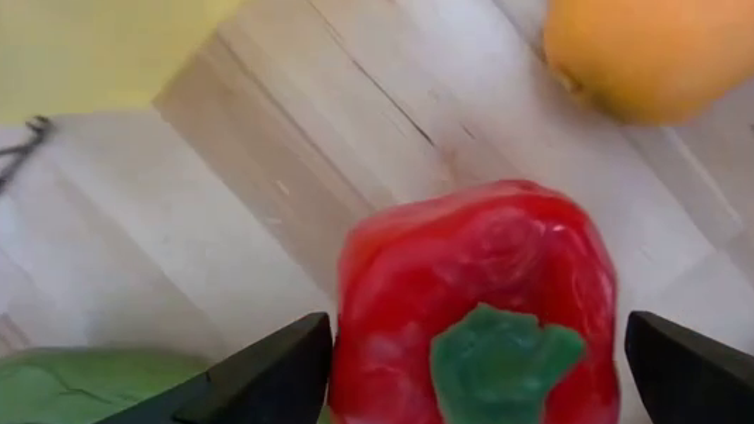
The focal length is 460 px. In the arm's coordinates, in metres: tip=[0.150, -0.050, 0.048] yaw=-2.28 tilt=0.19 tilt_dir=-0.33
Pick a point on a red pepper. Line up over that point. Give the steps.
Red pepper: pixel (472, 338)
Spot straight below the gripper: (477, 333)
Error right in the picture ≈ -0.001 m
Error up in the picture ≈ 0.004 m
Picture right, in the arm's axes = (cos(yaw), sin(yaw)) = (cos(-2.28), sin(-2.28)) = (-0.651, -0.759)
Picture up, in the arm's axes = (-sin(yaw), cos(yaw)) = (0.759, -0.651)
Move = error right * picture right + error up * picture up = -0.001 * (-0.651, -0.759) + 0.004 * (0.759, -0.651) = (0.004, -0.002) m
Target = tip + move = (0.150, -0.050) + (0.004, -0.002) = (0.154, -0.052) m
Distance to move = sqrt(0.004^2 + (-0.002)^2) = 0.004 m
Already lined up (within 0.02 m)? 0.004 < 0.02, so yes
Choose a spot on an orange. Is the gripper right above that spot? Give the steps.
Orange: pixel (680, 51)
Spot straight below the gripper: (477, 333)
Error right in the picture ≈ 0.046 m
Error up in the picture ≈ 0.066 m
Picture right, in the arm's axes = (cos(yaw), sin(yaw)) = (cos(-2.28), sin(-2.28)) = (-0.651, -0.759)
Picture up, in the arm's axes = (-sin(yaw), cos(yaw)) = (0.759, -0.651)
Move = error right * picture right + error up * picture up = 0.046 * (-0.651, -0.759) + 0.066 * (0.759, -0.651) = (0.020, -0.078) m
Target = tip + move = (0.150, -0.050) + (0.020, -0.078) = (0.170, -0.128) m
Distance to move = sqrt(0.020^2 + (-0.078)^2) = 0.081 m
Lined up (within 0.02 m)? 0.081 >= 0.02, so no
